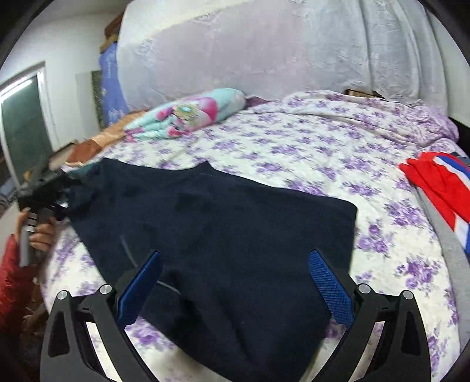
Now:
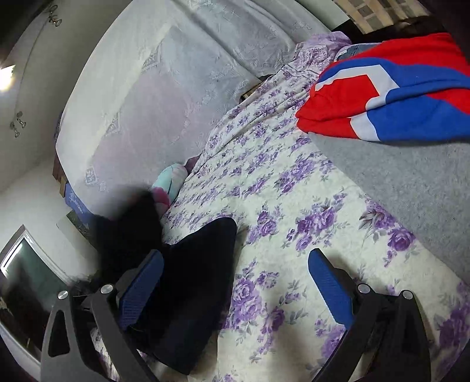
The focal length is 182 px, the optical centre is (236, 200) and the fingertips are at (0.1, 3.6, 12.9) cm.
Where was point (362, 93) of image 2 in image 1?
out of view
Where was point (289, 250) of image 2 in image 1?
[400, 282]
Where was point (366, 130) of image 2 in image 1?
[461, 235]
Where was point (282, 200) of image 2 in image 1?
[398, 231]
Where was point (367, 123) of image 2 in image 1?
[464, 231]
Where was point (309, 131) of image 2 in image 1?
[420, 187]
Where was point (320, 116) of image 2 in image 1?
[434, 186]
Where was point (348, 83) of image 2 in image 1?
[464, 190]
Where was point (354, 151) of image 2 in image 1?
[452, 242]
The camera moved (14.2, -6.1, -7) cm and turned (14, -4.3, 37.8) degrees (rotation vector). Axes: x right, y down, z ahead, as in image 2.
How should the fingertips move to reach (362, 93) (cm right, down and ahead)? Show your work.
In image 1: out of view, so can't triangulate
Estimated depth ≈ 14.3 cm
Right of the camera ≈ 14.6 cm
Down from the camera ≈ -12.3 cm
Offset = (right, down, depth) - fingertips = (14.6, -12.3, 14.3) - (0.1, 3.6, 12.9) = (14.5, -15.9, 1.4) cm
Between the fingers? no
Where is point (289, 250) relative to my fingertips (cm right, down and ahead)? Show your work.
In image 1: (400, 282)
Lens distortion: too large to triangulate
Estimated depth ≈ 15.3 cm
Right of the camera ≈ 4.8 cm
Down from the camera ≈ 4.4 cm
Offset = (right, down, depth) - fingertips = (4.8, 4.4, 15.3) - (0.1, 3.6, 12.9) = (4.7, 0.8, 2.4) cm
Between the fingers? no
